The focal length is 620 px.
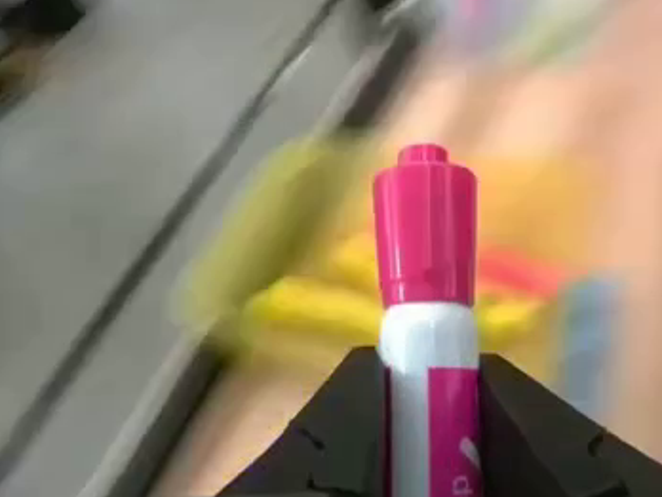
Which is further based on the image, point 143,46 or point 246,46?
point 143,46

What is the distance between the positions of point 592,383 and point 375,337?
11.7cm

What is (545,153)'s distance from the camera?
0.388m

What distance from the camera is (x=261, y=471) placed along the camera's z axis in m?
0.066

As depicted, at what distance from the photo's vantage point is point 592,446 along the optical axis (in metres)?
0.068

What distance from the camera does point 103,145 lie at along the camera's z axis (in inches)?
87.39

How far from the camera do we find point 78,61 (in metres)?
2.684

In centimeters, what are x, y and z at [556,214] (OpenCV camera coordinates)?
(12.0, -1.8, 31.9)

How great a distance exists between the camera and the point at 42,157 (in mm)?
2312

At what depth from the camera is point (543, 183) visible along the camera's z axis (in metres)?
0.309

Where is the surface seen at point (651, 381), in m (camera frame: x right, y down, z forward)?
(0.151, 0.063, 0.276)

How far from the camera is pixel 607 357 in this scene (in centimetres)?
29.1

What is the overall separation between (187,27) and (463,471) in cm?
269.4

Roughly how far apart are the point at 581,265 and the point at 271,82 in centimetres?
189.1

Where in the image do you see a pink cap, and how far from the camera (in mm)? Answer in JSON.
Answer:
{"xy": [427, 231], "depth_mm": 94}

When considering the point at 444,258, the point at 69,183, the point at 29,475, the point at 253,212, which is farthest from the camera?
the point at 69,183

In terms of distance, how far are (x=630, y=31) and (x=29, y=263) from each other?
1898 millimetres

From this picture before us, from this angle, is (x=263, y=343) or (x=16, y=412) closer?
(x=263, y=343)
